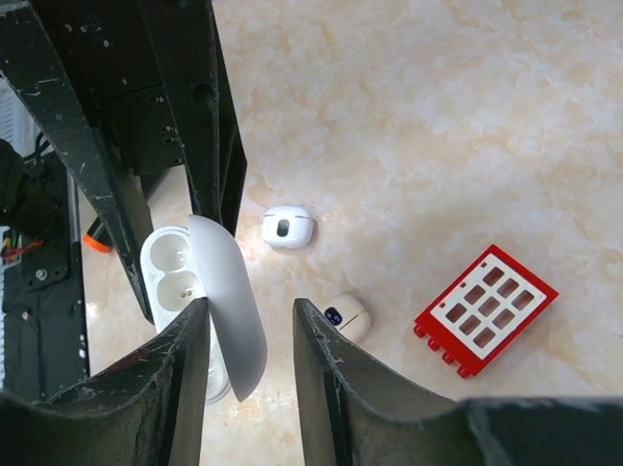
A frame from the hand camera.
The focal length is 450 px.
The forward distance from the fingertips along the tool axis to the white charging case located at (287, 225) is 23.3cm.
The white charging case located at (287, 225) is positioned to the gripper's right.
